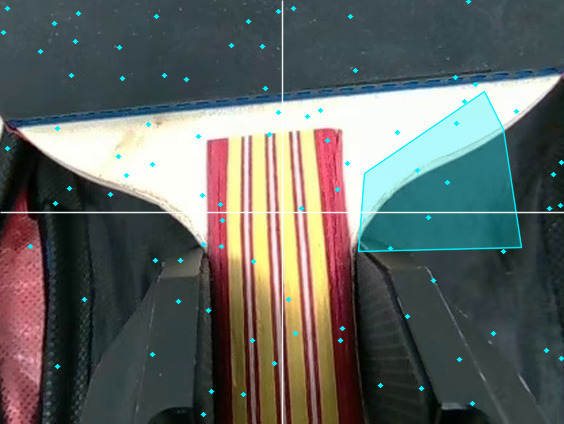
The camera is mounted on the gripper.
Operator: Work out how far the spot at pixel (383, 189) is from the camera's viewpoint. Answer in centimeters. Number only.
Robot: 9.4
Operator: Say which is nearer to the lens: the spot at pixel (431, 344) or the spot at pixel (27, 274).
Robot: spot at pixel (431, 344)
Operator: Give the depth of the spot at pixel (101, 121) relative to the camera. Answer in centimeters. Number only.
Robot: 10.4
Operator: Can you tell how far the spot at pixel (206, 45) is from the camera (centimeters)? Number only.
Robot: 10.7
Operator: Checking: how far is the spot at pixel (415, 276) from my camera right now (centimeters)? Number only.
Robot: 7.7
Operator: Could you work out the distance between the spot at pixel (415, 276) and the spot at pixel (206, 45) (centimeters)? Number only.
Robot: 6.3
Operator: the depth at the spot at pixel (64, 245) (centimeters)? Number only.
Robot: 12.8
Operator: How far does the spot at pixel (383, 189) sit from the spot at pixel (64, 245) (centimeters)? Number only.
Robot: 7.9
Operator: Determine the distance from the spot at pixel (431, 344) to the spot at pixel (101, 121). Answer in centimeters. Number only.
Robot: 7.4
